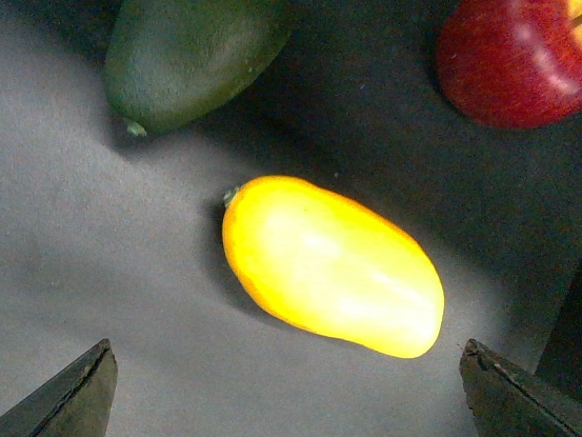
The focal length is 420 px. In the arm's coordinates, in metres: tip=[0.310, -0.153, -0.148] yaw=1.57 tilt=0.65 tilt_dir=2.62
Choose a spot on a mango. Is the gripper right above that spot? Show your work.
Mango: at (328, 261)
Going straight down, the gripper lands at: (187, 309)
Gap right in the picture ≈ 0.048 m
Gap up in the picture ≈ 0.022 m
Picture right, in the arm's axes = (cos(yaw), sin(yaw)) = (cos(1.57), sin(1.57)) = (0.001, 1.000)
Picture up, in the arm's axes = (-sin(yaw), cos(yaw)) = (-1.000, 0.001)
Move = gap right × picture right + gap up × picture up = 0.048 × (0.001, 1.000) + 0.022 × (-1.000, 0.001) = (-0.022, 0.048) m
Target = tip + move = (0.310, -0.153) + (-0.022, 0.048) = (0.288, -0.105) m
Distance to move = √((-0.022)² + 0.048²) = 0.053 m
Lined up (within 0.02 m)? 0.053 ≥ 0.02, so no
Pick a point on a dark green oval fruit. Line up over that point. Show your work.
Dark green oval fruit: at (187, 52)
Going straight down, the gripper lands at: (187, 309)
Gap right in the picture ≈ -0.014 m
Gap up in the picture ≈ 0.092 m
Picture right, in the arm's axes = (cos(yaw), sin(yaw)) = (cos(1.57), sin(1.57)) = (0.001, 1.000)
Picture up, in the arm's axes = (-sin(yaw), cos(yaw)) = (-1.000, 0.001)
Move = gap right × picture right + gap up × picture up = -0.014 × (0.001, 1.000) + 0.092 × (-1.000, 0.001) = (-0.092, -0.014) m
Target = tip + move = (0.310, -0.153) + (-0.092, -0.014) = (0.218, -0.167) m
Distance to move = √((-0.092)² + (-0.014)²) = 0.093 m
Already lined up (within 0.02 m)? 0.093 ≥ 0.02, so no
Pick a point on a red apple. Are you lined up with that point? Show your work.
Red apple: at (508, 56)
Going straight down, the gripper lands at: (187, 309)
Gap right in the picture ≈ 0.124 m
Gap up in the picture ≈ 0.113 m
Picture right, in the arm's axes = (cos(yaw), sin(yaw)) = (cos(1.57), sin(1.57)) = (0.001, 1.000)
Picture up, in the arm's axes = (-sin(yaw), cos(yaw)) = (-1.000, 0.001)
Move = gap right × picture right + gap up × picture up = 0.124 × (0.001, 1.000) + 0.113 × (-1.000, 0.001) = (-0.113, 0.124) m
Target = tip + move = (0.310, -0.153) + (-0.113, 0.124) = (0.197, -0.029) m
Distance to move = √((-0.113)² + 0.124²) = 0.168 m
Lined up (within 0.02 m)? 0.168 ≥ 0.02, so no
